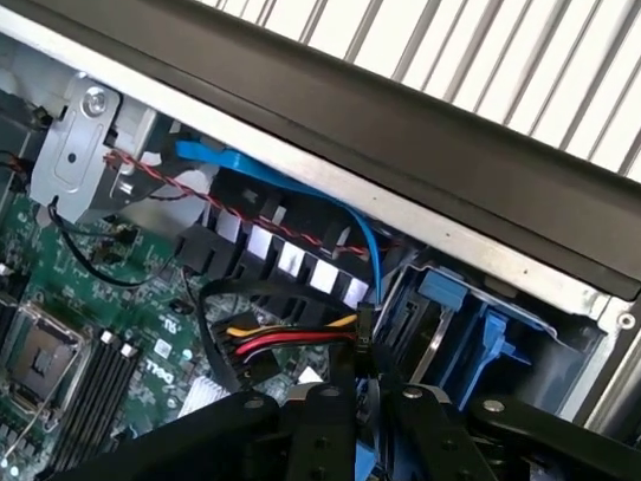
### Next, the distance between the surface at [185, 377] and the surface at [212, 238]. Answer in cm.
14.9cm

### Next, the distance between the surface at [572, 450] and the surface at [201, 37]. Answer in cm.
18.2cm

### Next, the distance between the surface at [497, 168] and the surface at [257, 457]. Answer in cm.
11.6cm

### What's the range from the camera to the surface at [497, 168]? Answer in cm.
15.5cm

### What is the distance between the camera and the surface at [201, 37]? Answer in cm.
18.4cm

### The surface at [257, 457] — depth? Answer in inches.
3.8in

